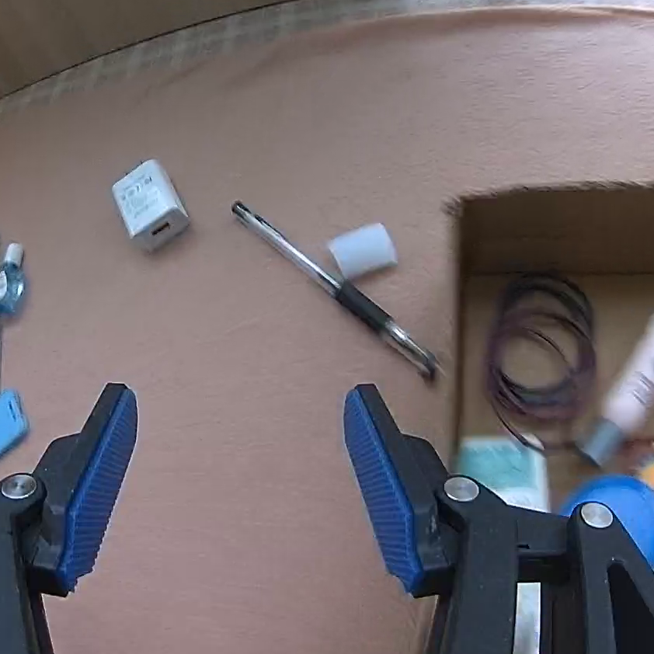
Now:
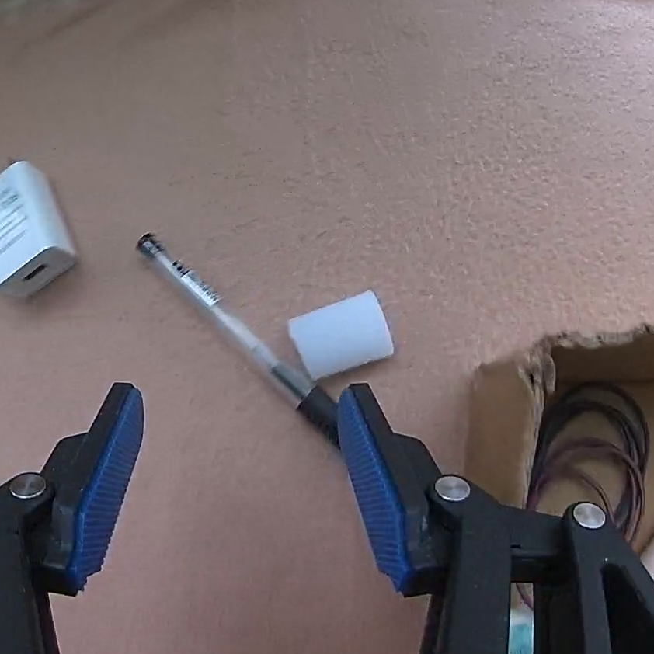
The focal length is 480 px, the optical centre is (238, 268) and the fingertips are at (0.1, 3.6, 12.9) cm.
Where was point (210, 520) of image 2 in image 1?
[275, 385]
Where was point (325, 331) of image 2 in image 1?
[352, 248]
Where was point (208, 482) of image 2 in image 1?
[275, 357]
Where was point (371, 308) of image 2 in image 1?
[381, 233]
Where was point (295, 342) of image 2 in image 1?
[334, 256]
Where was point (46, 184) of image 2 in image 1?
[167, 175]
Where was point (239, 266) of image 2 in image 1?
[298, 217]
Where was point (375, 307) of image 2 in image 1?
[383, 233]
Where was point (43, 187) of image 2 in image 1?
[165, 176]
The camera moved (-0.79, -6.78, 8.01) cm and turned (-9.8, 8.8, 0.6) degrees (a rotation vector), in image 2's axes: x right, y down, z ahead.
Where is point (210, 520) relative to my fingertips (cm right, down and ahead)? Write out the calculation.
Match in image 1: (275, 385)
Lens distortion: too large to triangulate
Estimated depth ≈ 14.5 cm
Right of the camera ≈ -1.0 cm
Down from the camera ≈ 8.5 cm
Offset = (right, down, depth) - fingertips = (-1.0, 8.5, 14.5) - (0.1, 3.6, 12.9) = (-1.1, 4.9, 1.6) cm
Between the fingers? no
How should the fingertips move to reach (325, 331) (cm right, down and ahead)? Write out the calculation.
Match in image 1: (352, 248)
Lens distortion: small
Corrected for the turn = (352, 248) rotated by (9.8, -8.8, -0.6) degrees = (277, 165)
Disparity in y = 165 - 331 = -166 px
Pixels from centre = 165 - 268 = -103 px
Depth = (focal length × move down - pixels from centre × move ahead) / disparity = (480 × (-6.78) - (-103) × 8.01) / (-166) = (-3254.4 - (-825.03)) / (-166) = -2429.37 / (-166) = 14.6 cm
Right of the camera = (x - centre x) × depth / focal length = (325 - 238) × 14.6 / 480 = 2.6 cm
Down from the camera = (y - centre y) × depth / focal length = (331 - 268) × 14.6 / 480 = 1.9 cm
Offset = (right, down, depth) - fingertips = (2.6, 1.9, 14.6) - (0.1, 3.6, 12.9) = (2.5, -1.7, 1.7) cm
Between the fingers? no
